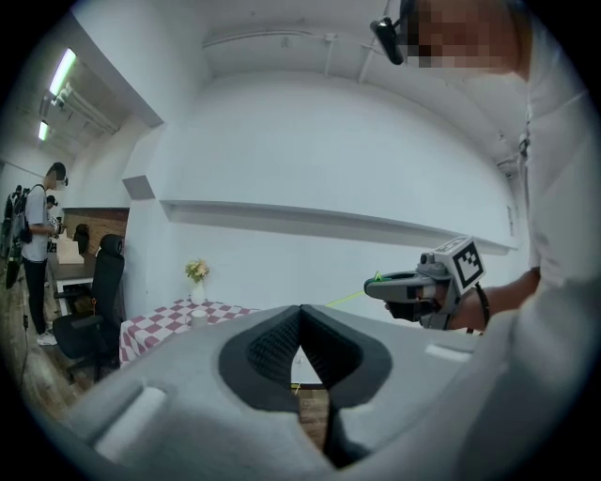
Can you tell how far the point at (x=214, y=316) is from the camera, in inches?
It's roughly 29.2in from the lens.
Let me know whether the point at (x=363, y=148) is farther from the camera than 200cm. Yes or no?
No.
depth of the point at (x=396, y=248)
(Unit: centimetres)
102.2cm or so.
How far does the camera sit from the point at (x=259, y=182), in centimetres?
The point at (x=259, y=182) sits about 86.0cm away.
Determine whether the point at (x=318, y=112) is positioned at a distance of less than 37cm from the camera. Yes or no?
No.
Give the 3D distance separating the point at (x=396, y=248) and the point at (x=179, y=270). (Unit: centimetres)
Somewhere around 179.0cm.
